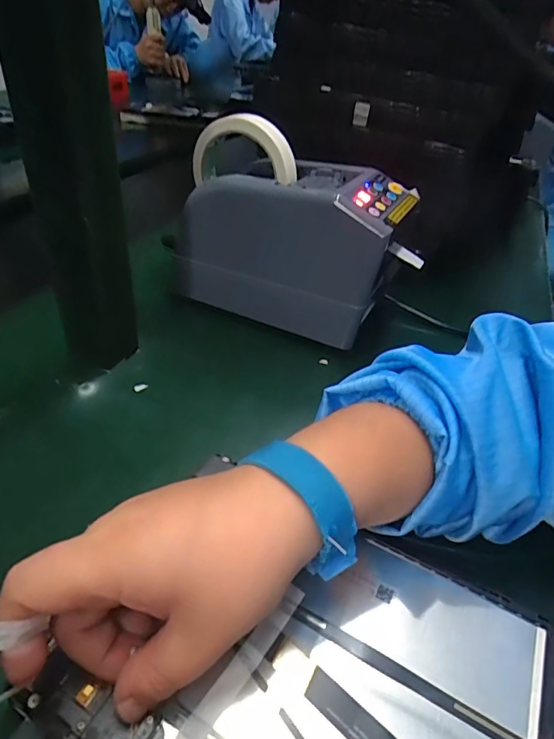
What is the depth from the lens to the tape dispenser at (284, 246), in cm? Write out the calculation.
Edge pixels: (194, 186), (423, 264)
Real span across the line of sight ≈ 22.0 cm
Span in pixels = √((423 − 194)² + (264 − 186)²) = 242 px
Focal length ≈ 470 px
Distance from the camera = focal length × real span / span in pixels = 470 × 22.0 / 242 = 42.7 cm
